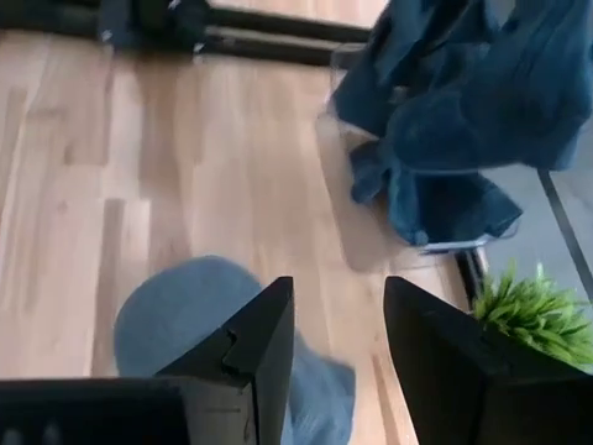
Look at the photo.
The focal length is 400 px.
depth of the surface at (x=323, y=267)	44.6 centimetres
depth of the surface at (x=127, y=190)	42.9 centimetres
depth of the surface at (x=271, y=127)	51.3 centimetres
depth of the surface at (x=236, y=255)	42.8 centimetres
